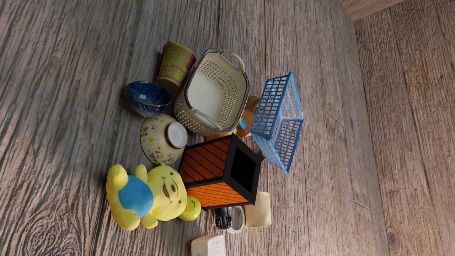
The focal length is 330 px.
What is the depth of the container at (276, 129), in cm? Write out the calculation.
Endpoints: (292, 73), (266, 159)
Real size ~ 32.3 cm
Size in pixels = sqrt((292 - 266)**2 + (159 - 73)**2) = 90 px
Depth = focal length * real size / size in pixels = 330 * 32.3 / 90 = 118.4 cm
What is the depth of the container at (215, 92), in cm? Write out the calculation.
Endpoints: (235, 53), (195, 133)
Real size ~ 25.9 cm
Size in pixels = sqrt((235 - 195)**2 + (133 - 53)**2) = 89 px
Depth = focal length * real size / size in pixels = 330 * 25.9 / 89 = 96.0 cm
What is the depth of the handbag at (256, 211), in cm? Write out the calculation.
Endpoints: (258, 191), (258, 227)
Real size ~ 11.9 cm
Size in pixels = 227 - 191 = 36 px
Depth = focal length * real size / size in pixels = 330 * 11.9 / 36 = 109.1 cm
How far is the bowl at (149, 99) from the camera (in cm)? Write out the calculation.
Endpoints: (126, 97), (172, 97)
Real size ~ 11.6 cm
Size in pixels = 172 - 126 = 46 px
Depth = focal length * real size / size in pixels = 330 * 11.6 / 46 = 83.2 cm
